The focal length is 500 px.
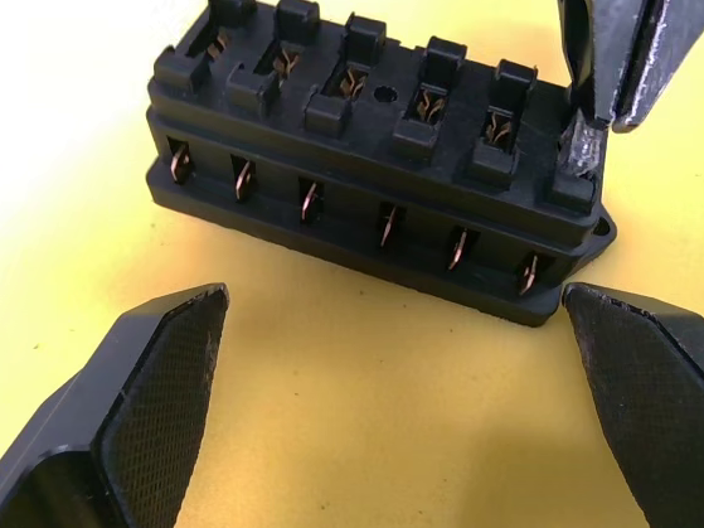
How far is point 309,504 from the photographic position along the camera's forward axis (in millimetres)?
88

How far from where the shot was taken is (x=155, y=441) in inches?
2.69

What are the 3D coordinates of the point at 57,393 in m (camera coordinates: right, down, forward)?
(-0.038, 0.017, 0.062)

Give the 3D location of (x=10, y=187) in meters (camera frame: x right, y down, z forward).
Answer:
(-0.082, -0.018, 0.116)

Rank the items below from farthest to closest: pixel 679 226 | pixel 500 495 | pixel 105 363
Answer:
pixel 679 226, pixel 500 495, pixel 105 363

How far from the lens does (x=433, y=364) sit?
0.10 meters

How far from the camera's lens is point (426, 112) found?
10.0cm

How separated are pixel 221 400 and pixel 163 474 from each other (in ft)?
0.09

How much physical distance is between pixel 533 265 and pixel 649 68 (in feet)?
0.13

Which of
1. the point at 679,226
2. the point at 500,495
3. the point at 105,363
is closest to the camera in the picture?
the point at 105,363

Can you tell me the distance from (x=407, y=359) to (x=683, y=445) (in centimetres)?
4.9

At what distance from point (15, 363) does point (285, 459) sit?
58 millimetres

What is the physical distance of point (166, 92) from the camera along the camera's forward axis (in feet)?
0.30

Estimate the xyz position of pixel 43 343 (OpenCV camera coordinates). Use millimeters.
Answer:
(-63, 16, 100)

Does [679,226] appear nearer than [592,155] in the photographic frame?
No

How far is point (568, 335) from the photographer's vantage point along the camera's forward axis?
10.6 centimetres

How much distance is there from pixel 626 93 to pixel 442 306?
5.3cm

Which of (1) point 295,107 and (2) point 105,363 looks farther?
(1) point 295,107

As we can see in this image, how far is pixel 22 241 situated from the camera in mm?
110

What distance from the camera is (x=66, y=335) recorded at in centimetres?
10.1

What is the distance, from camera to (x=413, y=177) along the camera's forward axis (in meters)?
0.09

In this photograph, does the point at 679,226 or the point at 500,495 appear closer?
the point at 500,495

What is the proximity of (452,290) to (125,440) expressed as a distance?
2.64 inches
